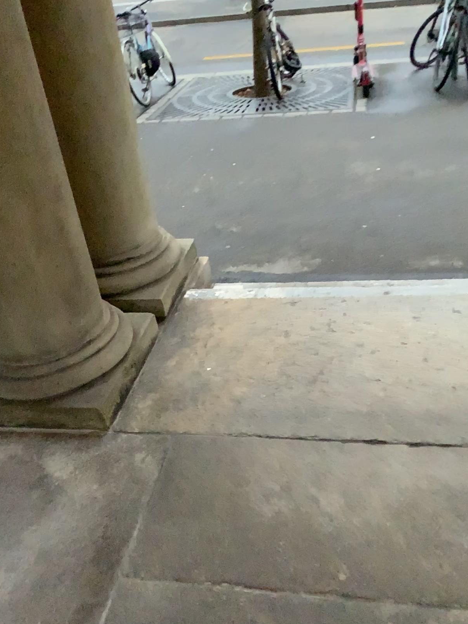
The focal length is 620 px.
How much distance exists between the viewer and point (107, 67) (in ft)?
7.30

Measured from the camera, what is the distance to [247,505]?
1672mm

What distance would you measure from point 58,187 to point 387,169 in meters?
3.09

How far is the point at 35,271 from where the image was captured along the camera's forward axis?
6.10 feet

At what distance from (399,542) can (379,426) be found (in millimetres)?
426

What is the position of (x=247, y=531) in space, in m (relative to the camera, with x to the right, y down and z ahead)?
(0.04, 0.57, 1.59)

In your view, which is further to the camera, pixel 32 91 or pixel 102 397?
pixel 102 397

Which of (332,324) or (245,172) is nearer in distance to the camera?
(332,324)

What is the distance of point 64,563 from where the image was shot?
5.16 ft

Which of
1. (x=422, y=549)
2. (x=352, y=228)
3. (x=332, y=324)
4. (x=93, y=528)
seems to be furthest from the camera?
(x=352, y=228)

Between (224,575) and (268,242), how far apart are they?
2.32 metres

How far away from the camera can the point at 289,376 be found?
7.00ft

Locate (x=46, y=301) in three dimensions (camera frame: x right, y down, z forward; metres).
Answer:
(-0.58, -0.03, 1.91)

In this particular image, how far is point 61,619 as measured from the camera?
4.73ft

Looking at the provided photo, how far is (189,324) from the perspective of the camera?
2526mm

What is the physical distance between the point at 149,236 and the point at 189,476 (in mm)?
1145

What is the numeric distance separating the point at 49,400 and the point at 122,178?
0.92 m

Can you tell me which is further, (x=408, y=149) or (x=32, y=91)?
(x=408, y=149)

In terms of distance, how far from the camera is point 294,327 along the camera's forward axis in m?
2.41

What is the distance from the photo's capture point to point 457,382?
78.4 inches

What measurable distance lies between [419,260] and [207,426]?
172cm

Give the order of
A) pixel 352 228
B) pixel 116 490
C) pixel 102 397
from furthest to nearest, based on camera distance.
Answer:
pixel 352 228 → pixel 102 397 → pixel 116 490

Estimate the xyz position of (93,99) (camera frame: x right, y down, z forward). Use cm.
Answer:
(-51, -77, 225)
